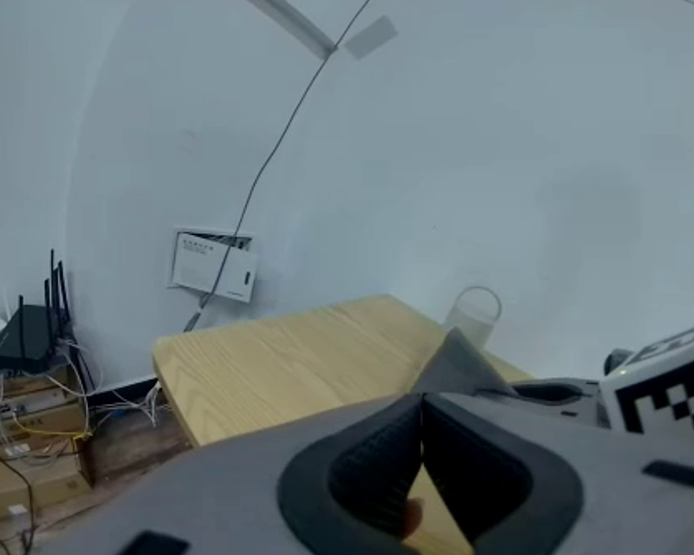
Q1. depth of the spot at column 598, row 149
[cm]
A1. 35.8 cm

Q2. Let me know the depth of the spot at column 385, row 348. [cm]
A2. 47.2 cm

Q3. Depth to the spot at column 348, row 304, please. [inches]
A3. 24.2 in

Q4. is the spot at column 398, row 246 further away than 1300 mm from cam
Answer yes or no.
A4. No

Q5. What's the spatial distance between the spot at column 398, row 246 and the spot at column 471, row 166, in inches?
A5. 12.4 in

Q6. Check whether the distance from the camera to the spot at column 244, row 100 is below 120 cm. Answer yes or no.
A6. Yes

